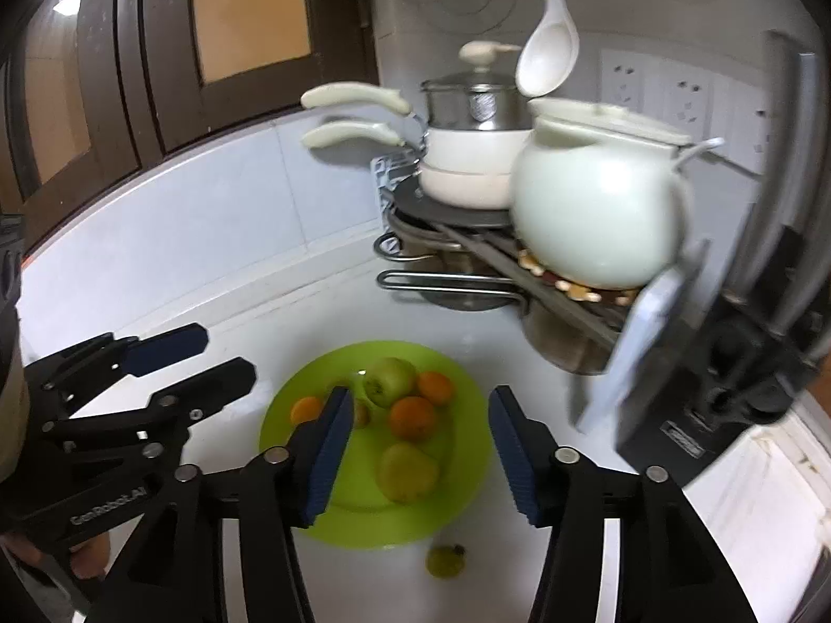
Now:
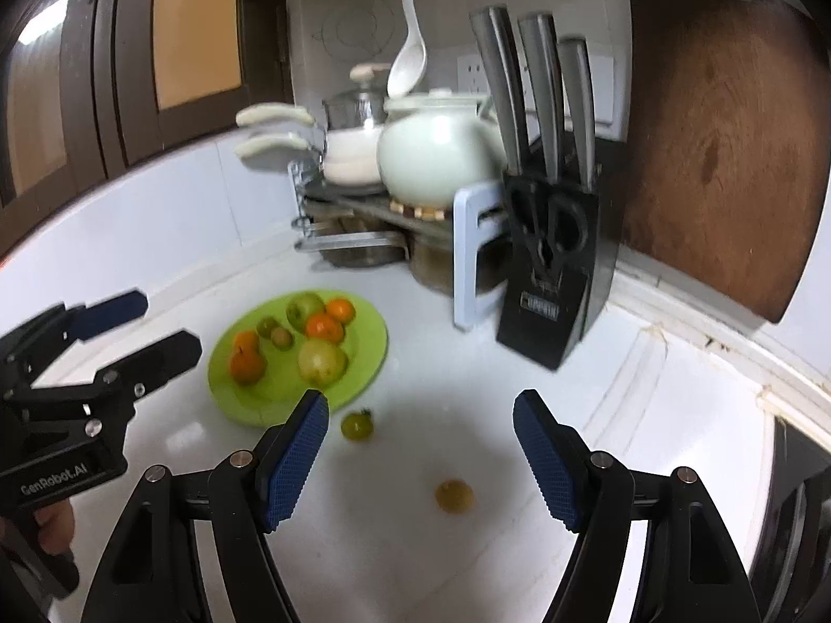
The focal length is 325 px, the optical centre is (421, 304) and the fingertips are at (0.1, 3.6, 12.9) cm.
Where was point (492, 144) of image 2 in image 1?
[684, 212]
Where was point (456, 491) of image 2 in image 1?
out of view
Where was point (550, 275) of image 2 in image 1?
[711, 417]
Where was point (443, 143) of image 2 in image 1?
[618, 197]
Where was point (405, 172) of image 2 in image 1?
[554, 227]
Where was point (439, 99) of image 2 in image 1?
[615, 124]
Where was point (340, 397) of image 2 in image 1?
[428, 522]
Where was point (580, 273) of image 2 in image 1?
[742, 423]
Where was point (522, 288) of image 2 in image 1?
[670, 417]
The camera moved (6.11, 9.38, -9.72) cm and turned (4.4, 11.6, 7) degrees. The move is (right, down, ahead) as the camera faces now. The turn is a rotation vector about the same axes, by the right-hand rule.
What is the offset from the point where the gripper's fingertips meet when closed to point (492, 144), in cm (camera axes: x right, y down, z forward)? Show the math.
Same point in image 1: (684, 212)
Lens distortion: too large to triangulate
Estimated depth ≈ 29.2 cm
Right of the camera ≈ 7.1 cm
Down from the camera ≈ -16.1 cm
Offset = (right, down, depth) − fingertips = (7.1, -16.1, 29.2) − (0.1, 3.6, 12.9) = (7.0, -19.7, 16.3) cm
Between the fingers? no
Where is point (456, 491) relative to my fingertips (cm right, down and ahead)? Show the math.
Same point in image 1: out of view, so can't triangulate
Estimated depth ≈ 20.2 cm
Right of the camera ≈ 2.5 cm
Down from the camera ≈ 13.3 cm
Offset = (right, down, depth) − fingertips = (2.5, 13.3, 20.2) − (0.1, 3.6, 12.9) = (2.4, 9.7, 7.3) cm
Between the fingers? no
